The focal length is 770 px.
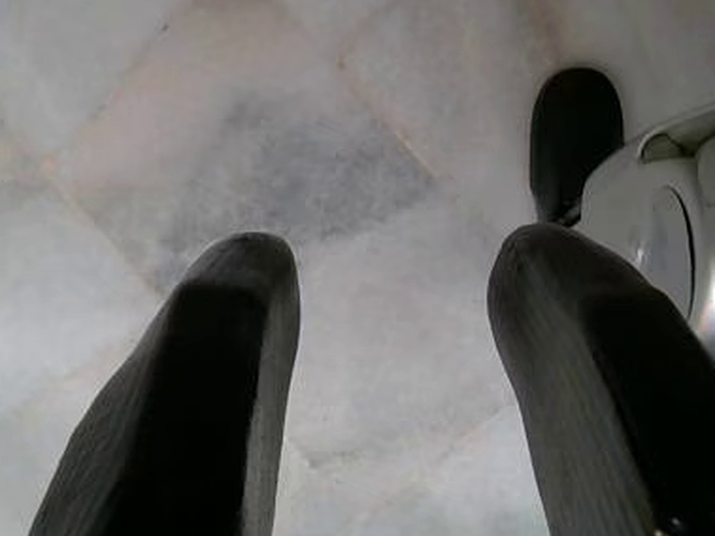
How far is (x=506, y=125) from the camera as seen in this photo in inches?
25.39

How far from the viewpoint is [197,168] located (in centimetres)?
67.8

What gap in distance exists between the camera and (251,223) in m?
0.682

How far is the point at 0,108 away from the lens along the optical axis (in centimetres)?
69.0

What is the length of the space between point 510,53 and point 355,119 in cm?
14.1

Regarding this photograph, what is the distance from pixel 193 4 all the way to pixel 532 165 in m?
0.322

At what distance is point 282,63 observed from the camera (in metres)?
0.652

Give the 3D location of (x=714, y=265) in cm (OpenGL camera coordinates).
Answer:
(11.5, 0.1, -25.0)

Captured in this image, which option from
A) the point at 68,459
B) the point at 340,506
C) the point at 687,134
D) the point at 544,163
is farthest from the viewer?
the point at 340,506

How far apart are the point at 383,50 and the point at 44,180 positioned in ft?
1.092

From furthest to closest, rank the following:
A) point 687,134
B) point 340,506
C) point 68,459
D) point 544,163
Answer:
point 340,506, point 544,163, point 687,134, point 68,459

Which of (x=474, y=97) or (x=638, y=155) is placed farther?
(x=474, y=97)

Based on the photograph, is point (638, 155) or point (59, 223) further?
point (59, 223)

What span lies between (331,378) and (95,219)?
0.259m

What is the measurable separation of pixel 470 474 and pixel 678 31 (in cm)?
42.6

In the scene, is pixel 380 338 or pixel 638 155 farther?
pixel 380 338

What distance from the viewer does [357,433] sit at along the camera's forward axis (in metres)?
0.708

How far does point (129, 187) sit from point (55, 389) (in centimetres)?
21.1

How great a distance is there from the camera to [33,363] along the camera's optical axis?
0.736m

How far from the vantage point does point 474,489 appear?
70.8 cm

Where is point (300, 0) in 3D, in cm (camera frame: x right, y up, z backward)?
(-4.8, 22.8, -64.1)

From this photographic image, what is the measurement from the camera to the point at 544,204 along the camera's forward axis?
2.057 ft

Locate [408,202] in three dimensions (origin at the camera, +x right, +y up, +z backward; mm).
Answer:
(44, 57, -664)
